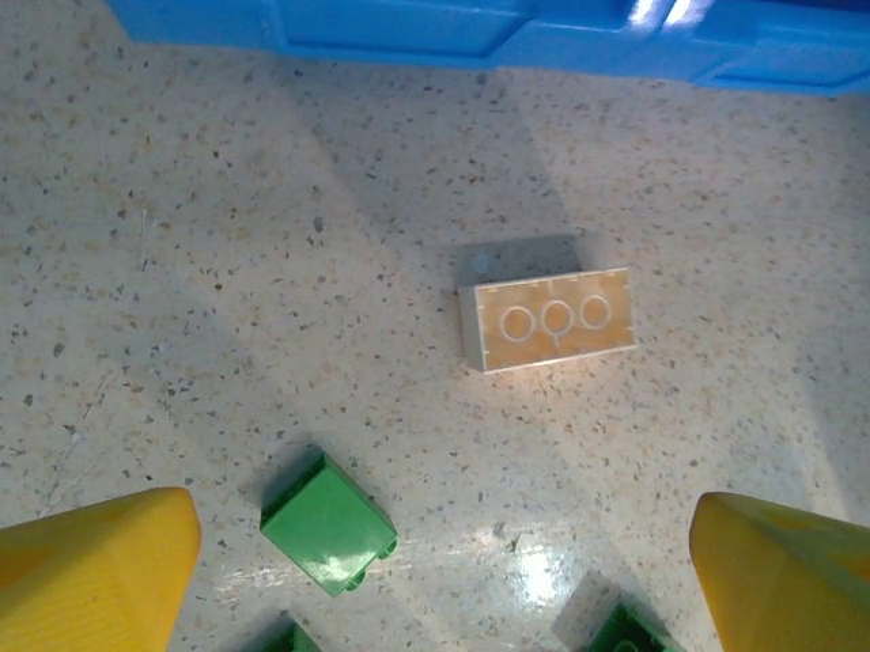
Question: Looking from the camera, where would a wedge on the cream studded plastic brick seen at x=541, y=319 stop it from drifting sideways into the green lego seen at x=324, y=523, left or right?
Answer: left

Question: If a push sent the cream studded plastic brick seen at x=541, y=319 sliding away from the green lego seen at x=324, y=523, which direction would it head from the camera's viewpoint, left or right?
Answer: right

